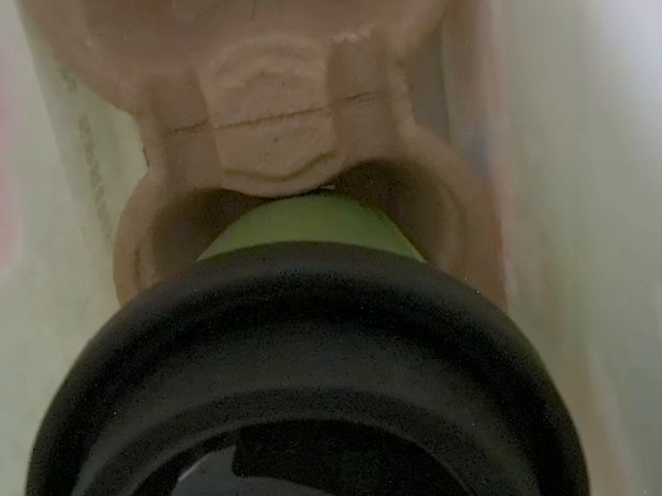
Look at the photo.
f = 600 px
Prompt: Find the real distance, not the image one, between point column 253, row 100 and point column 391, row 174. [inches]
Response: 1.4 inches

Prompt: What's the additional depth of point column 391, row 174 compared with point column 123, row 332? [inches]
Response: 2.4 inches

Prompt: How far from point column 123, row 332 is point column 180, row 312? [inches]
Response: 0.3 inches

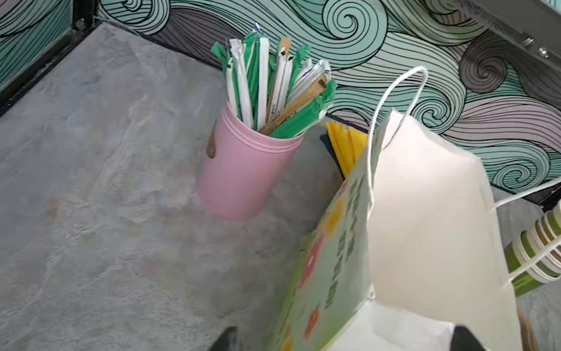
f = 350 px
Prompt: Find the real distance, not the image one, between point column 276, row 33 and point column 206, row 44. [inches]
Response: 5.6 inches

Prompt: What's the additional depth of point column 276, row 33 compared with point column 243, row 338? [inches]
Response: 10.0 inches

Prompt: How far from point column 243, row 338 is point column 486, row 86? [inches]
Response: 26.6 inches

